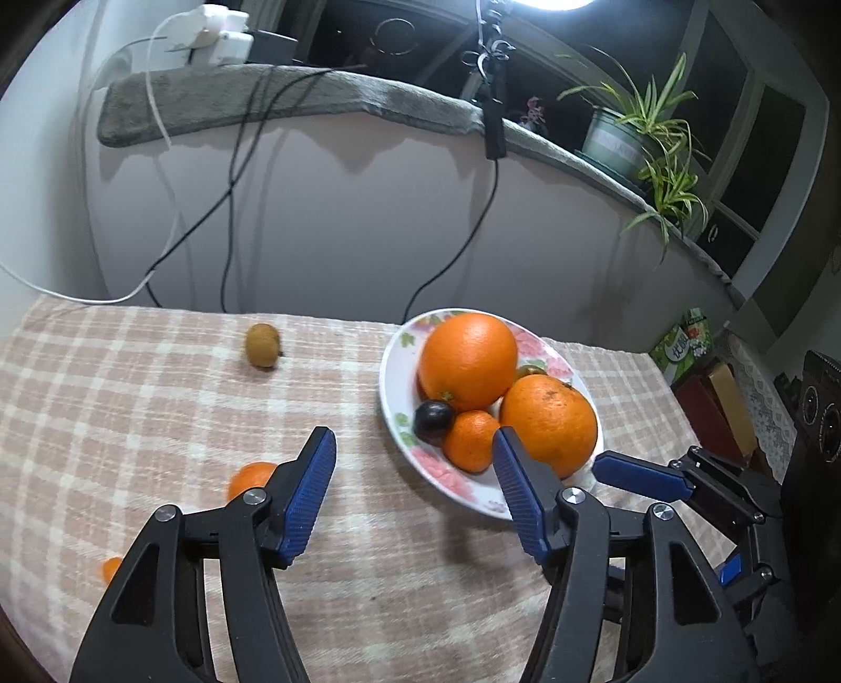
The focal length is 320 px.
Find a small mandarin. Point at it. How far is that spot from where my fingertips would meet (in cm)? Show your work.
Where the fingertips would meet: pixel (414, 434), depth ≈ 13.1 cm
Small mandarin: pixel (470, 441), depth ≈ 18.0 cm
Forward = object depth − fingertip depth = 18.0 − 13.1 = 4.9 cm
Right of the fingertips ≈ 3.2 cm
Down from the fingertips ≈ 1.8 cm
Straight-line distance = √(forward² + right² + down²) = √(4.9² + 3.2² + 1.8²) = 6.1 cm
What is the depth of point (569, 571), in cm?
5.0
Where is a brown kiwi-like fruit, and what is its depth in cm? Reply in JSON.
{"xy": [261, 344], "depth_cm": 20.0}
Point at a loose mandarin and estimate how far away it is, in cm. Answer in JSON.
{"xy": [252, 478], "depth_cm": 13.0}
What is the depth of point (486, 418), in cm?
18.6
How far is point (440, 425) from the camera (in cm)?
18.0
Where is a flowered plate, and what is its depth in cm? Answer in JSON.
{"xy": [420, 462], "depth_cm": 16.5}
